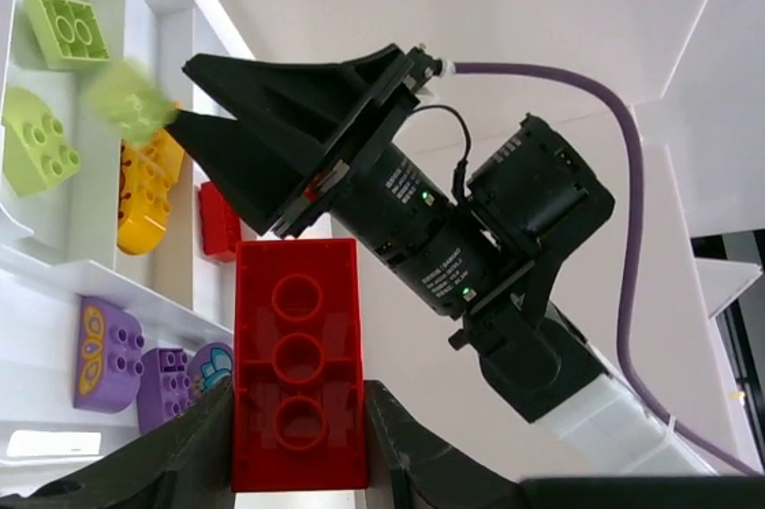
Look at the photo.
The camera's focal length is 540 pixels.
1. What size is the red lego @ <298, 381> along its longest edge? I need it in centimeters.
~6.6 centimeters
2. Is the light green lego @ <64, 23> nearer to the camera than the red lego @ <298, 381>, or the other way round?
The red lego
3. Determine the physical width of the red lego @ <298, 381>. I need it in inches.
~1.3 inches
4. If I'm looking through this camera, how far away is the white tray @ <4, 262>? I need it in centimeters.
~25.1 centimeters
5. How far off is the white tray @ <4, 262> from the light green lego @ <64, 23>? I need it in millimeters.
~140 millimeters
